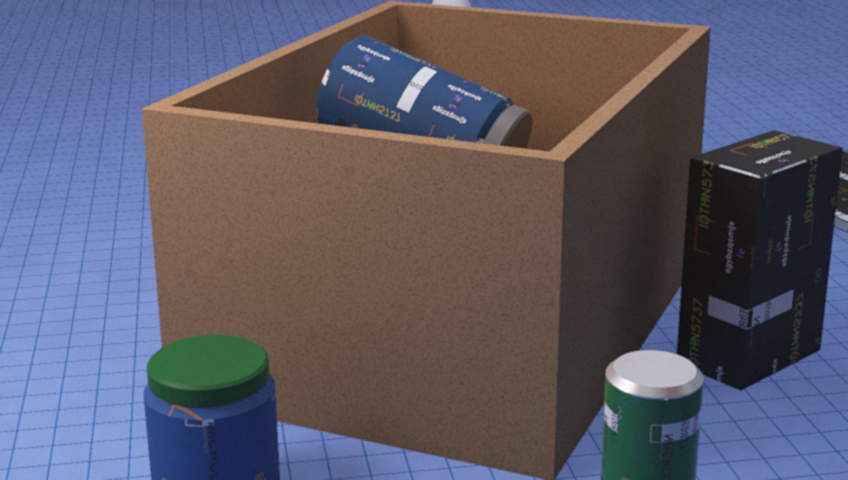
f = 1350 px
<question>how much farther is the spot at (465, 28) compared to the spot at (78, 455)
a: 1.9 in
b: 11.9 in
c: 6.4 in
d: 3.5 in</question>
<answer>b</answer>
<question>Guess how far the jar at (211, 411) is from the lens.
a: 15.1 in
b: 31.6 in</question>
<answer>b</answer>
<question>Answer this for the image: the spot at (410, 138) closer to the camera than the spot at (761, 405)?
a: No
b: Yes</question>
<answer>b</answer>
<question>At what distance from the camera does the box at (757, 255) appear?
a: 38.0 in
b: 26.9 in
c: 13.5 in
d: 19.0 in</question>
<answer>a</answer>
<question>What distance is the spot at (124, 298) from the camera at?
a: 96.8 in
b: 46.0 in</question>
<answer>b</answer>
